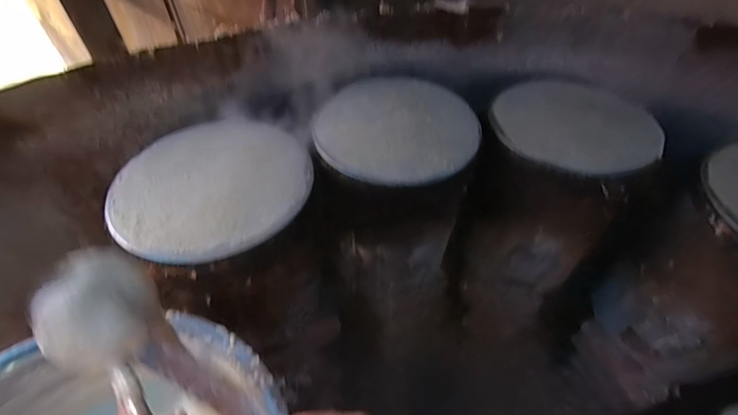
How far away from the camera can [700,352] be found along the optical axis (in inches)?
33.47

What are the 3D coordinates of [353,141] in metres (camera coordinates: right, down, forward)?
(-0.033, -0.142, 0.789)

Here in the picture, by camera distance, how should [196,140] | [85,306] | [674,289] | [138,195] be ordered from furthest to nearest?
[674,289]
[196,140]
[138,195]
[85,306]

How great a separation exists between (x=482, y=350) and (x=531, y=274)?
0.481 m

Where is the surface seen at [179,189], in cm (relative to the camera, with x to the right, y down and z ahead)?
(-35.2, -3.3, 67.7)

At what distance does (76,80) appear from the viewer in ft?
2.475

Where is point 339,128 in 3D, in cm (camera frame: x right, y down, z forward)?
(-6.7, -17.7, 82.0)

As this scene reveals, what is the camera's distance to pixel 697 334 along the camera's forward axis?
835 mm

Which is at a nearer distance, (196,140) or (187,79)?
(196,140)

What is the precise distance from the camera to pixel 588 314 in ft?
3.683

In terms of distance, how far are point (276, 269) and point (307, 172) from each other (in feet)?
0.658

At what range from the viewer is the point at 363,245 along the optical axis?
906mm

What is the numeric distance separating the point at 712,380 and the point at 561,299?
0.394 meters

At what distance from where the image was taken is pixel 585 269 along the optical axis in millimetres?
1085

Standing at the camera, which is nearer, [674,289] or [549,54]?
[674,289]

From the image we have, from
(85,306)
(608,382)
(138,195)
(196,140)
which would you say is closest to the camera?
(85,306)

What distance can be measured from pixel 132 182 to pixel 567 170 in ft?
2.827

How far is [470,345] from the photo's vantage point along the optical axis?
54.30 inches

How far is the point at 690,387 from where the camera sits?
93.4 centimetres

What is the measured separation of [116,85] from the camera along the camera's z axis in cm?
81.1

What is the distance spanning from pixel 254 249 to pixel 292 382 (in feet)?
1.793

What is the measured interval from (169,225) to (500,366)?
122.7 centimetres
